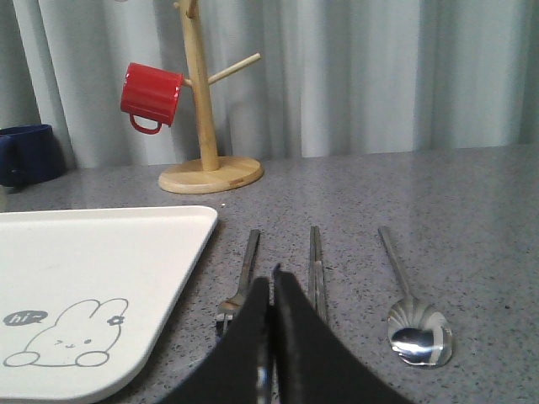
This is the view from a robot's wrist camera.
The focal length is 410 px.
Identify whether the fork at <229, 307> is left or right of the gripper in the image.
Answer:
left
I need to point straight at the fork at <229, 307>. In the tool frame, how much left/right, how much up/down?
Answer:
0.029 m to the left, 0.097 m down
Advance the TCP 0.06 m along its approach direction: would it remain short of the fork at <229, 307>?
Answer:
Yes
